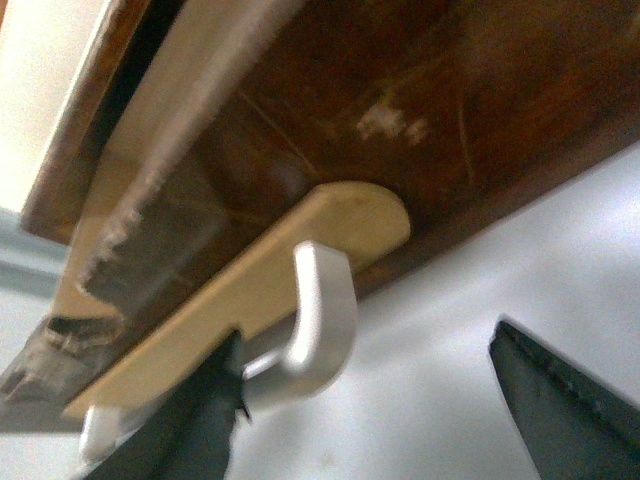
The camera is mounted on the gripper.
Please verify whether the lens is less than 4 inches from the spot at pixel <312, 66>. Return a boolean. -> true
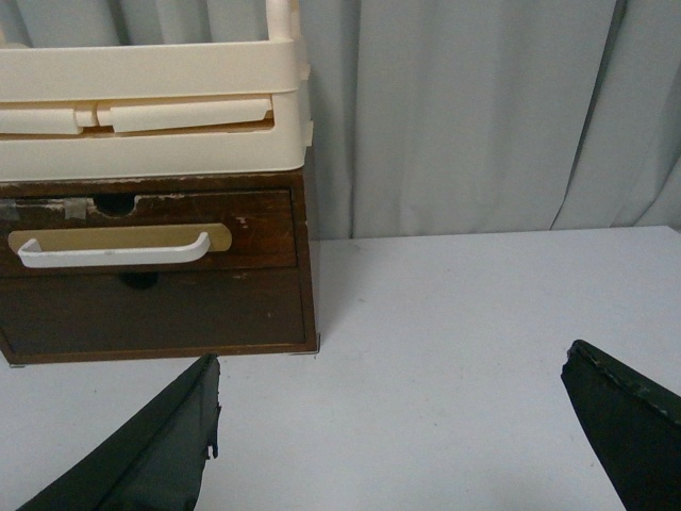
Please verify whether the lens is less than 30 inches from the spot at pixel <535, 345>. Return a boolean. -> true
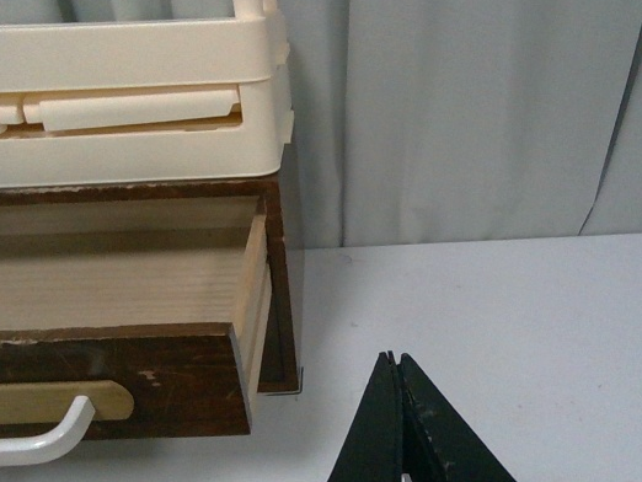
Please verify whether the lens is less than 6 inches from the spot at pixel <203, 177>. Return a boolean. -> false
